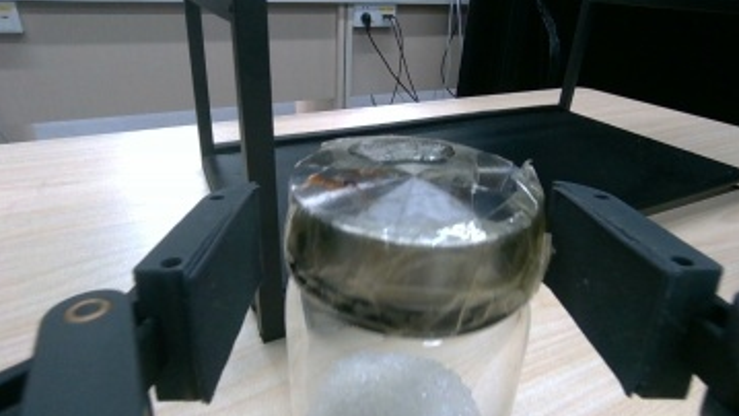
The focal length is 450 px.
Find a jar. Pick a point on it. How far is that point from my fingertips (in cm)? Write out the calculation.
Where the fingertips would meet: pixel (405, 210), depth ≈ 11.4 cm
Jar: pixel (414, 246), depth ≈ 7.2 cm
Forward = object depth - fingertip depth = 7.2 - 11.4 = -4.2 cm
Right of the fingertips ≈ -0.2 cm
Down from the fingertips ≈ 0.3 cm
Total distance = √(forward² + right² + down²) = √((-4.2)² + (-0.2)² + 0.3²) = 4.2 cm
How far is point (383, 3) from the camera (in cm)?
150.7
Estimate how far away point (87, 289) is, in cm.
21.5
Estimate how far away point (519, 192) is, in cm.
7.5
